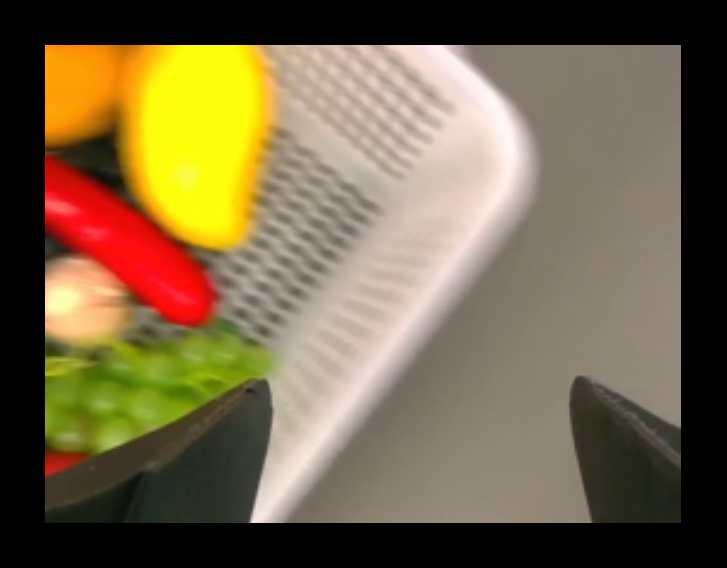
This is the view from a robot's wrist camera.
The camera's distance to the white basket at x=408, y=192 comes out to 0.29 meters.
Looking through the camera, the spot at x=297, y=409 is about 0.25 meters away.
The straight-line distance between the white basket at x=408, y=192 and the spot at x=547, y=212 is 0.12 meters.
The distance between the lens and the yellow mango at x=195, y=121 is 0.26 meters.
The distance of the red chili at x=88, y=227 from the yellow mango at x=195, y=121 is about 0.07 meters.
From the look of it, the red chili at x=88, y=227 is 0.26 meters from the camera.
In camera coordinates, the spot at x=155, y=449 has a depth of 0.10 meters.
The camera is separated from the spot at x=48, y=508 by 0.07 meters.
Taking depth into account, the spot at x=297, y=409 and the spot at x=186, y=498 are 0.15 meters apart.
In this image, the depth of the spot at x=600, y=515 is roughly 0.12 meters.
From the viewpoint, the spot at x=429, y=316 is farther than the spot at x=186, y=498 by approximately 0.13 meters.
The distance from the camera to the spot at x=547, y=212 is 0.35 meters.
